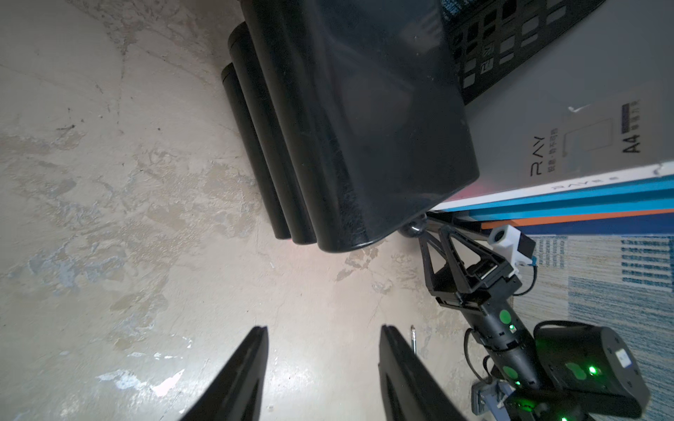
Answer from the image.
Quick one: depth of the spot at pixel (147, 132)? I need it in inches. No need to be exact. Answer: 10 inches
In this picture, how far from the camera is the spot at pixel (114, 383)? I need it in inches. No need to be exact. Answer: 9 inches
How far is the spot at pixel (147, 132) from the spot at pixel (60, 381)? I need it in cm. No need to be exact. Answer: 24 centimeters
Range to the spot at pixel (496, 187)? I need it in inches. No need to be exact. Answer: 9 inches
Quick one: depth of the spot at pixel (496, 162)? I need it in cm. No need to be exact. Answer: 24 centimeters
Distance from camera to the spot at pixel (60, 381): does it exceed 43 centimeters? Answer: no
